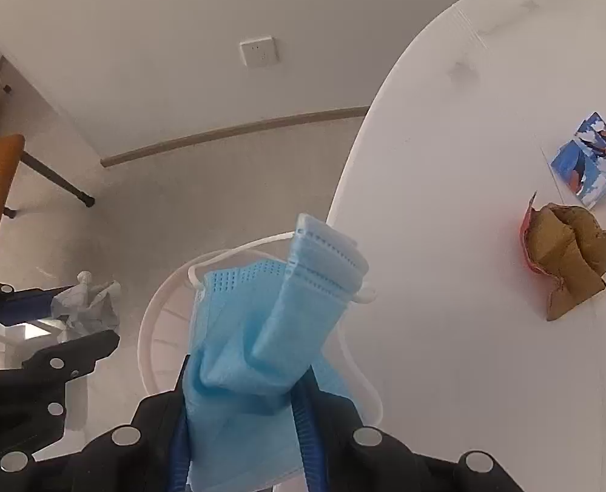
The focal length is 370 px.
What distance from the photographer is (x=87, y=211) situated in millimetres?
1157

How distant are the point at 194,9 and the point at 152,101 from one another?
1.157ft

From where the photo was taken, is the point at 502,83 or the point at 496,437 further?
the point at 502,83

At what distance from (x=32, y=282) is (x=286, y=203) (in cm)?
94.4

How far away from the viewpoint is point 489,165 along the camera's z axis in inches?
10.03

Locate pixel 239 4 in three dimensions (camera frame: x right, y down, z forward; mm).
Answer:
(-124, -575, 745)

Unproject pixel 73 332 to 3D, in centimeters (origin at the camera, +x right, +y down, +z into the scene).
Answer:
(-13.6, 5.1, 18.9)

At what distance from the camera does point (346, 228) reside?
0.802 feet

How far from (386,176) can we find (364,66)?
2.897 feet

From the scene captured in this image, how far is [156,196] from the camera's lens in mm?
1149

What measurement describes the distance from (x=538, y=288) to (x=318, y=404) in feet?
0.682

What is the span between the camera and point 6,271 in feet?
3.636

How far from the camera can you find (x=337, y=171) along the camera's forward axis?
3.709ft

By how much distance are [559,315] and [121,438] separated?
0.262 metres

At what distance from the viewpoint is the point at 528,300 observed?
21.9cm

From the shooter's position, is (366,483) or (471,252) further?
(471,252)

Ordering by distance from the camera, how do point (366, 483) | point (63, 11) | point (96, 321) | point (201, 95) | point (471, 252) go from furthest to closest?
point (201, 95)
point (63, 11)
point (471, 252)
point (96, 321)
point (366, 483)

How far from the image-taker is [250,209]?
1.105 metres

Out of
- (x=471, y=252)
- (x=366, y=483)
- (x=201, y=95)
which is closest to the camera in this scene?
(x=366, y=483)

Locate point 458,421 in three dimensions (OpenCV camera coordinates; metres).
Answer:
(0.099, 0.103, 0.197)

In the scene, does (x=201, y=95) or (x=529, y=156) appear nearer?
(x=529, y=156)

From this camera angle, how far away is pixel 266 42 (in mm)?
872

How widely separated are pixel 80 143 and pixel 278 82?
0.849 meters
